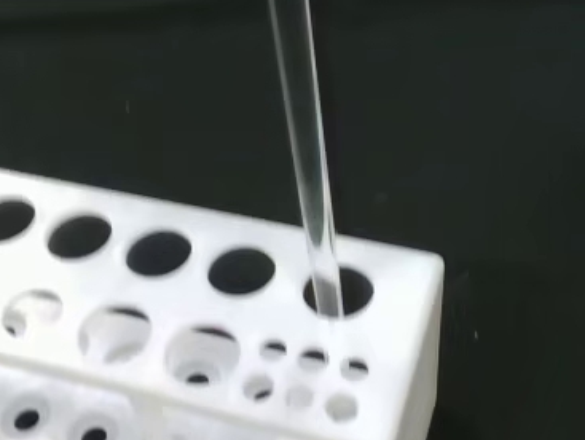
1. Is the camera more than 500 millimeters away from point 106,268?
no
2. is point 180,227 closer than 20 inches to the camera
yes
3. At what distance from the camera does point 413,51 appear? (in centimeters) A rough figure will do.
50 centimeters
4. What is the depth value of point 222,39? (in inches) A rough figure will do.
20 inches
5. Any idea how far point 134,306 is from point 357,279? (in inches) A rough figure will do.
3 inches
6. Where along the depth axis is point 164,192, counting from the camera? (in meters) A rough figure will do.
0.45 meters
